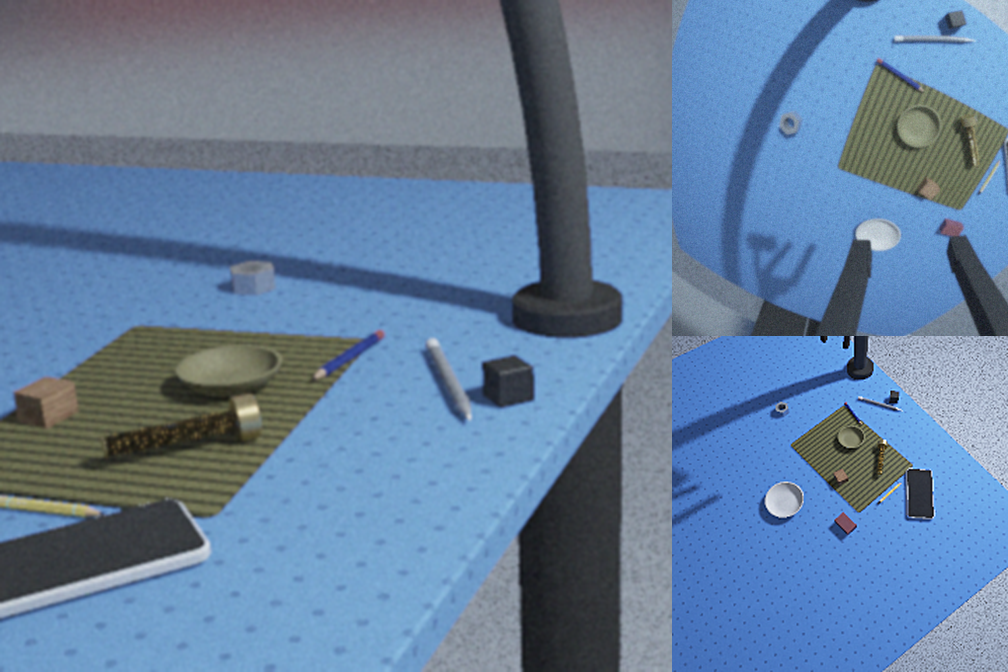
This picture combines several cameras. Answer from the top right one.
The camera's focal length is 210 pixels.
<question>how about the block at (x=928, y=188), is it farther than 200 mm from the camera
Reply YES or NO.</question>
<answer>YES.</answer>
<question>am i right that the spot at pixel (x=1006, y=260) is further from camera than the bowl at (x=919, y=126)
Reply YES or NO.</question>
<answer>YES.</answer>
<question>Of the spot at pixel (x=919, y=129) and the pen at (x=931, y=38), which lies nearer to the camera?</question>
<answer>The pen at (x=931, y=38) is nearer the lens.</answer>
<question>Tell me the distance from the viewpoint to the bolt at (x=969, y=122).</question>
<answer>It's about 318 mm away.</answer>
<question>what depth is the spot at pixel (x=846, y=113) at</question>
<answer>The spot at pixel (x=846, y=113) sits about 392 mm away.</answer>
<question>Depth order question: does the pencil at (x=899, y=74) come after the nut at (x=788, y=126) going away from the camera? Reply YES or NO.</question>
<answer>NO.</answer>
